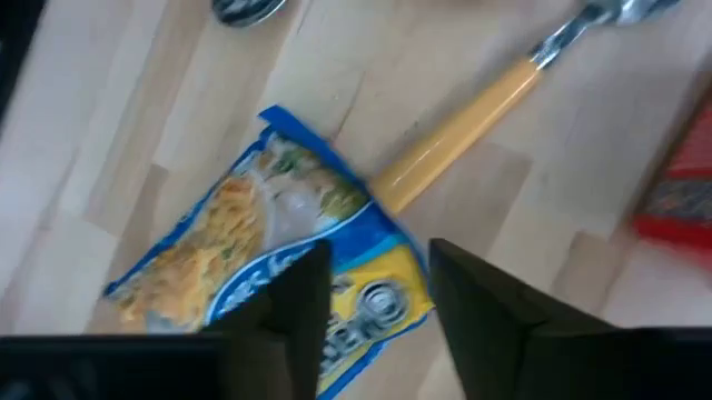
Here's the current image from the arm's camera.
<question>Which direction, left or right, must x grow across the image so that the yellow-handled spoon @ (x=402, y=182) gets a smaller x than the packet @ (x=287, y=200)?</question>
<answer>left</answer>
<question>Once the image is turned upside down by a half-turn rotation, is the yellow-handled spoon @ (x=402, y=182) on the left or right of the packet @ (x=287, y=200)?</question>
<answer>left</answer>
